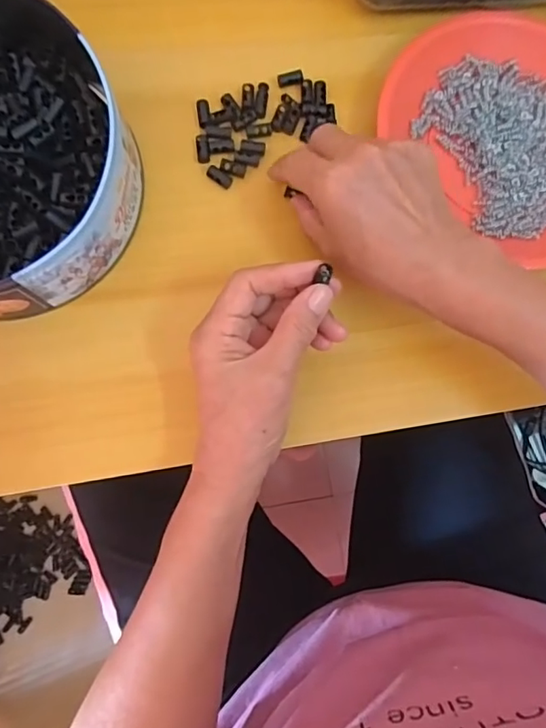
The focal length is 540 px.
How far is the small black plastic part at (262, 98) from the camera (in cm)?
39.4
